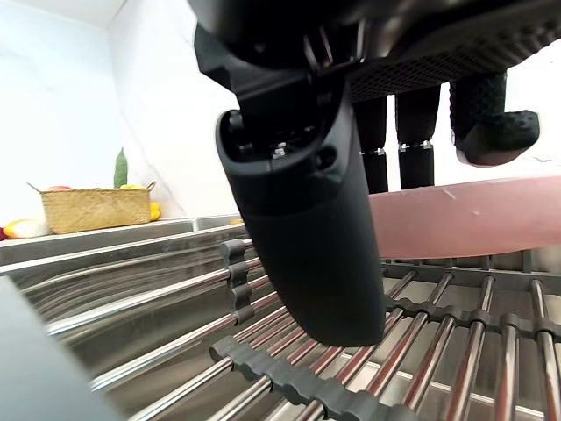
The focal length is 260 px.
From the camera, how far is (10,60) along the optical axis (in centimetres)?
80.7

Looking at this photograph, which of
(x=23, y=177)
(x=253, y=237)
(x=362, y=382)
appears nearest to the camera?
(x=253, y=237)

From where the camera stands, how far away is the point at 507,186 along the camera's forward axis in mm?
88

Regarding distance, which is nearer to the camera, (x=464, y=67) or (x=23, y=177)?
(x=464, y=67)

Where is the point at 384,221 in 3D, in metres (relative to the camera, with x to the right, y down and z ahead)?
(0.038, 0.003, 0.103)

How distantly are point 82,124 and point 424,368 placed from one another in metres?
1.103

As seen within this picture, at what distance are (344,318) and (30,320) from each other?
0.285 ft

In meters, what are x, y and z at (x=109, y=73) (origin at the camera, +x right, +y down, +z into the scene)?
(-0.626, -0.498, 0.936)

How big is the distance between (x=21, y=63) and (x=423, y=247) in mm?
1256

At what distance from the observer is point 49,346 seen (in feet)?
0.224

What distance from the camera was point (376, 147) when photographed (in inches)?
4.86

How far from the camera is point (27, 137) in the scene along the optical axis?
0.802 meters

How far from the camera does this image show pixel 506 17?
4.8cm

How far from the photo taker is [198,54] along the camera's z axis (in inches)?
2.07

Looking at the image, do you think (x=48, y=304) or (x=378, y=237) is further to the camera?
(x=48, y=304)

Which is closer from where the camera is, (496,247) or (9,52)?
(496,247)

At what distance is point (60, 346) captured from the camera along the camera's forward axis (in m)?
0.071

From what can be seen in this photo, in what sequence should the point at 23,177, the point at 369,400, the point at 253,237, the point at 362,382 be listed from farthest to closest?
the point at 23,177 > the point at 362,382 > the point at 369,400 > the point at 253,237

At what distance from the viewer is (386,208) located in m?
0.102

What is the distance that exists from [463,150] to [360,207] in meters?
0.071

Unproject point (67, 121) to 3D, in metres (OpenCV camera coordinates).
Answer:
(-0.701, -0.297, 0.848)

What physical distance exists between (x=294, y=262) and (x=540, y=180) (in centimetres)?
8.9

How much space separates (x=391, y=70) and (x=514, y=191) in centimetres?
6.4
